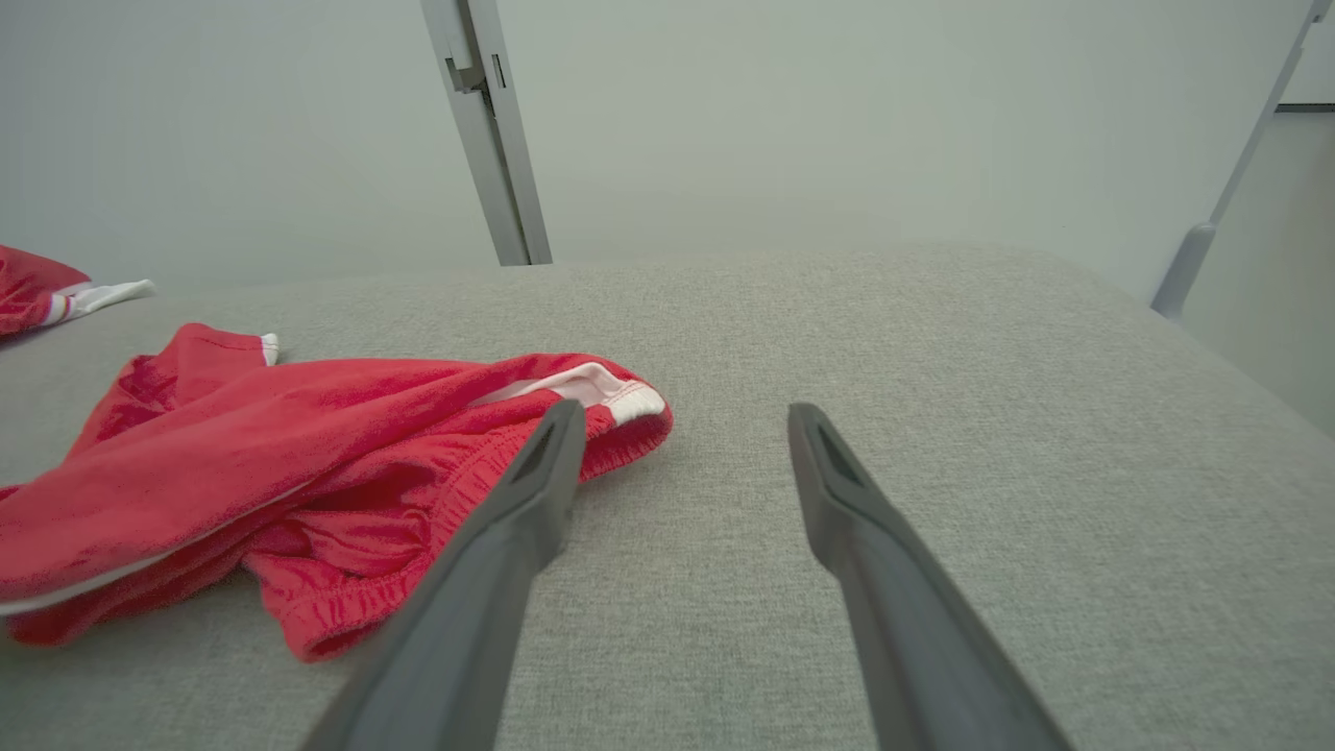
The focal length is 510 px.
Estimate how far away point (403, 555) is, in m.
0.177
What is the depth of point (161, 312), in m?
0.411
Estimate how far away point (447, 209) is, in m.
0.691
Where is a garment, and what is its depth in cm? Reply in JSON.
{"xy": [304, 470], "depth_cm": 16.3}
